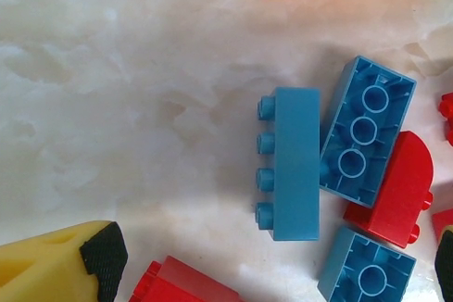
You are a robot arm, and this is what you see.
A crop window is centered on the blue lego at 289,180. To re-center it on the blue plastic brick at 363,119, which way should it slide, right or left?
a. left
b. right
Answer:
b.
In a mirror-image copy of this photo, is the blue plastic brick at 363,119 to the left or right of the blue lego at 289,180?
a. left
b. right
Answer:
a.
